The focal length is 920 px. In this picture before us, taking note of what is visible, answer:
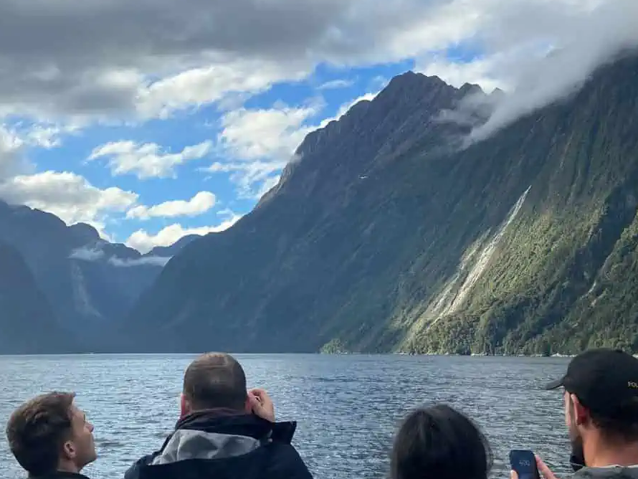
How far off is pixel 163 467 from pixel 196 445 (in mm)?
174

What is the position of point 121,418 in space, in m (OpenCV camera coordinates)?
(-15.40, 13.89, 72.04)

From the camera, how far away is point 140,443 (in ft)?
174

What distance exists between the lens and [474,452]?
3415mm

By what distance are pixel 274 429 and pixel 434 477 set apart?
1083 millimetres

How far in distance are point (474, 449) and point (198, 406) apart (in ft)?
4.93

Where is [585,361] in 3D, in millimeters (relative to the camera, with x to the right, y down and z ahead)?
(1057, 480, 3798)

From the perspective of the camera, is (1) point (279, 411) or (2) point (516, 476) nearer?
(2) point (516, 476)

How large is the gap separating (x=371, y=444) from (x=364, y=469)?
10.1m

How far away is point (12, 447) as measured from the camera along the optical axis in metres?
4.61

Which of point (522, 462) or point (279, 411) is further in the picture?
point (279, 411)

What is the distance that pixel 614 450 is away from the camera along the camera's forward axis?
3.72 m

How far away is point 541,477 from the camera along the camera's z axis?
4.36m

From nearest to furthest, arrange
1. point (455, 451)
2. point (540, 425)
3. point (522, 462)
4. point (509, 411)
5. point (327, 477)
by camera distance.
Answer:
point (455, 451) → point (522, 462) → point (327, 477) → point (540, 425) → point (509, 411)

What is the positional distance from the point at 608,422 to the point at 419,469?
847 millimetres

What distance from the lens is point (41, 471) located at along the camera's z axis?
180 inches

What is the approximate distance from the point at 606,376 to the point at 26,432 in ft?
8.92

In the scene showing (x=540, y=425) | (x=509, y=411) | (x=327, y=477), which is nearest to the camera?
(x=327, y=477)

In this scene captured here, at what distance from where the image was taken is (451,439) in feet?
11.1

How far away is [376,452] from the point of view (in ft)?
171

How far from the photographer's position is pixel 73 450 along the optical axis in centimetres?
461

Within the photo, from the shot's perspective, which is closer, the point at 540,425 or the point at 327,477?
the point at 327,477

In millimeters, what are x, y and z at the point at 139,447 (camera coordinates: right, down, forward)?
(-9839, 11348, 50734)
